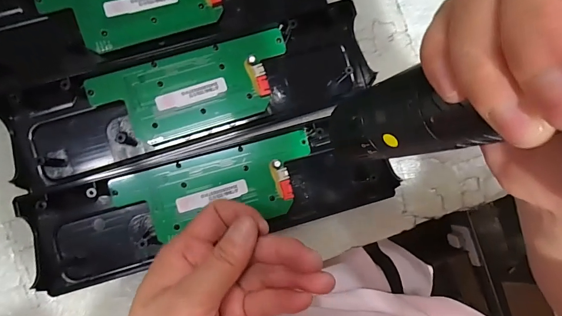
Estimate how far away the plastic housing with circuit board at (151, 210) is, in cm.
23.7
